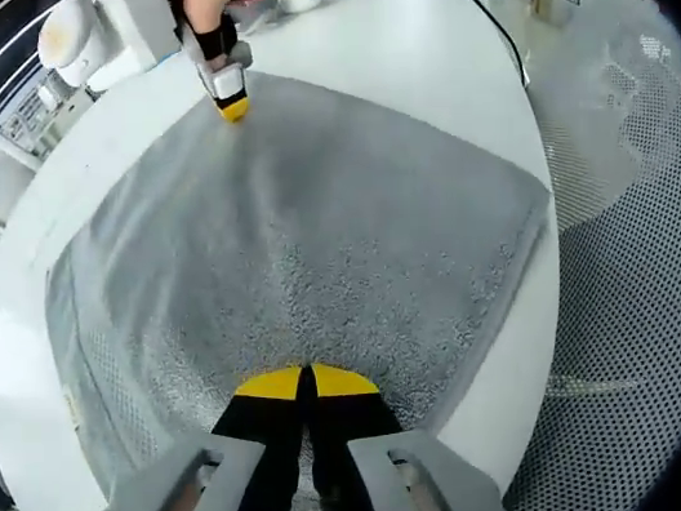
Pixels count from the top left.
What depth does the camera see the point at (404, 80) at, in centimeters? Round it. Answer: 22cm, roughly.
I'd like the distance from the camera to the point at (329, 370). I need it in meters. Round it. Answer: That's 0.10m.
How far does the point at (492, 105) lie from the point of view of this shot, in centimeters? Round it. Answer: I'd say 19cm.
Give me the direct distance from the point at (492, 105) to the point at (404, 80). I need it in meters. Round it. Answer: I'd say 0.09m.
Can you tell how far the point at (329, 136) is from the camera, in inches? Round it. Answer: Roughly 7in.
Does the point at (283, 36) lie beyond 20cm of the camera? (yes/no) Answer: Yes
